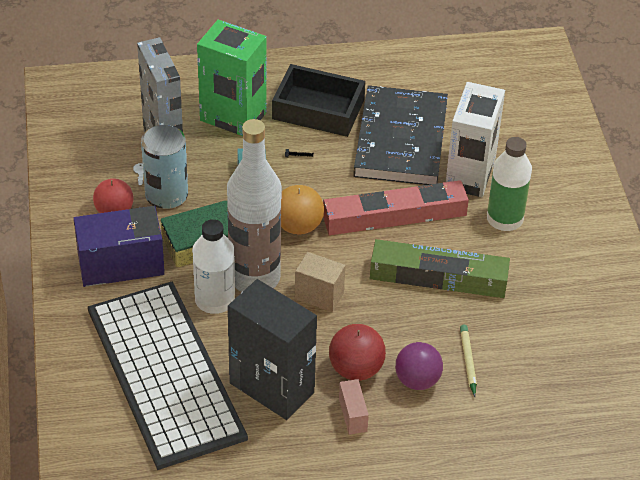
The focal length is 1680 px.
**The keyboard at (166, 375): more than 1m from the lens or not?**
yes

**depth from camera for the bottle at (509, 186)**
2.49m

**how far is pixel (231, 405) from the keyboard at (166, 375) in real life**
0.10m

**1m: is pixel (370, 201) farther than that from the camera?**
yes

**is the marker at (468, 358) further away than 1m from cam**
yes

**Estimate the camera's range to the book at (401, 135).**
2.66m

**What depth would a depth sensor at the camera report for pixel (231, 405)?**
2.30m

